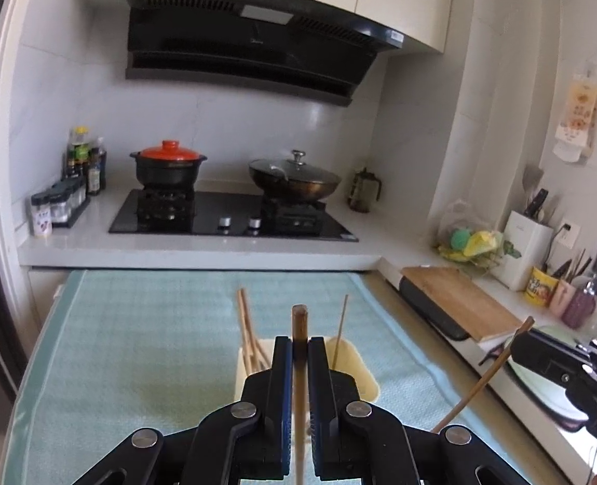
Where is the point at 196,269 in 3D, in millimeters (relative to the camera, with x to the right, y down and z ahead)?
(-255, 65, 774)

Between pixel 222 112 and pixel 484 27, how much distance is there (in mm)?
1069

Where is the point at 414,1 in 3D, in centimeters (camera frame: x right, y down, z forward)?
(40.2, -85.1, 83.6)

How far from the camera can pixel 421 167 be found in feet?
3.630

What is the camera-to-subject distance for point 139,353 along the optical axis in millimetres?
486

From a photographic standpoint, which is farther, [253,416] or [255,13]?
[255,13]

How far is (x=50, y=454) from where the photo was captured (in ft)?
0.842

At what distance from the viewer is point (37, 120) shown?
62.1 cm

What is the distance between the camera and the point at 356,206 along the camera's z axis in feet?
4.608

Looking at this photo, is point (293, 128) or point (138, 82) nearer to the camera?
point (138, 82)

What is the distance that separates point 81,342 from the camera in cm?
46.5

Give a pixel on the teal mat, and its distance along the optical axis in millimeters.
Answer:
(133, 336), 521 millimeters

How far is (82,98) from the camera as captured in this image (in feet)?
3.093

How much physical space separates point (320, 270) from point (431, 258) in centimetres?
41.1

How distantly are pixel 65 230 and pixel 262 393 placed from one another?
2.947 ft

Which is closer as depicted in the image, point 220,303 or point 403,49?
point 220,303

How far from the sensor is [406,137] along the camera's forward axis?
118.4 cm

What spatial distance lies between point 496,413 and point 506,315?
0.300m
